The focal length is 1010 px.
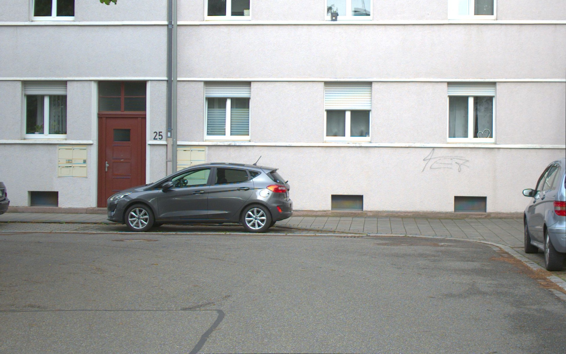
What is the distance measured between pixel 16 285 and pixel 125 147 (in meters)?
13.7

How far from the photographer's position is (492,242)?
19.2 meters

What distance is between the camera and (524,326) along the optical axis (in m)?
9.45

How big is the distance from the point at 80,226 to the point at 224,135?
471 cm

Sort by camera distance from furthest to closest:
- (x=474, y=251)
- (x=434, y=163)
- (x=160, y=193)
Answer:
(x=434, y=163), (x=160, y=193), (x=474, y=251)

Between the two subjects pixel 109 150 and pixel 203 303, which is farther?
pixel 109 150

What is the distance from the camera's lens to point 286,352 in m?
8.00

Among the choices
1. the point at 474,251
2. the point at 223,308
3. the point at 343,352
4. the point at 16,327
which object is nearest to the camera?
the point at 343,352

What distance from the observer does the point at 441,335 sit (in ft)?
29.0

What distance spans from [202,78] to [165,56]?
1.08 meters

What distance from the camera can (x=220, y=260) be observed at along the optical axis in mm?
14918

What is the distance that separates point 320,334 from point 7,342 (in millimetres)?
2680

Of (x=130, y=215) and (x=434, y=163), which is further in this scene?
(x=434, y=163)

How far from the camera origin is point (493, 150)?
2472cm

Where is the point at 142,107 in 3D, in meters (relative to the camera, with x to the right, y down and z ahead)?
(-3.53, -1.66, 25.75)

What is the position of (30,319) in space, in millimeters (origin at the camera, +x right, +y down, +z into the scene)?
(-2411, 1394, 9726)

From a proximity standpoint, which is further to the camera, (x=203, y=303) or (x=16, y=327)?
(x=203, y=303)

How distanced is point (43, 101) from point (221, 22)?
7129 mm

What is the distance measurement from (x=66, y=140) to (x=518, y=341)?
18751mm

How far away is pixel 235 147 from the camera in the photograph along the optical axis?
25325 mm

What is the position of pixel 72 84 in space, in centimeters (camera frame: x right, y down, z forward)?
(-533, -225, 2583)

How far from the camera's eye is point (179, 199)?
21.4 meters

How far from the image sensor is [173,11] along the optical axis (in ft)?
83.4
